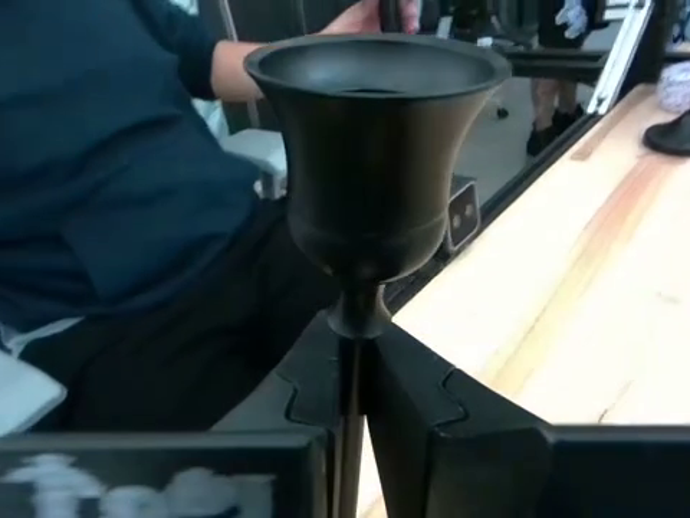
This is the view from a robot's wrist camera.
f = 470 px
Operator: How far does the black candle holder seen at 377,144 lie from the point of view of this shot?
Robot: Roughly 68 millimetres.
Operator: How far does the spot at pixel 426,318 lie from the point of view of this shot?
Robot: Roughly 324 millimetres.
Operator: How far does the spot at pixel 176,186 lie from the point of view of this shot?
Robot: Roughly 552 millimetres.
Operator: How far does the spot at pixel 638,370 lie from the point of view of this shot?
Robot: Roughly 268 millimetres.
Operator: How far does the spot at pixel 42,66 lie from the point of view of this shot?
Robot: Roughly 454 millimetres.
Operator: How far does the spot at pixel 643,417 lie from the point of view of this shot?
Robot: Roughly 246 millimetres.
